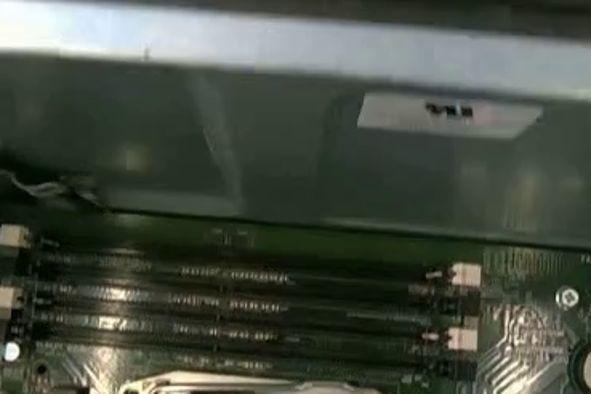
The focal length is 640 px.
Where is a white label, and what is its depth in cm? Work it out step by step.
Pixel: (434, 116)
Edges: (360, 109), (534, 123)
Size in pixels = √((534 - 360)² + (123 - 109)²) = 175 px
Physical size ≈ 3.1 cm
Depth = focal length · physical size / size in pixels = 640 · 3.1 / 175 = 11.3 cm
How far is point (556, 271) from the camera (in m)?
0.219
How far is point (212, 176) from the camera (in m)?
0.175
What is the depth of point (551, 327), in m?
0.217
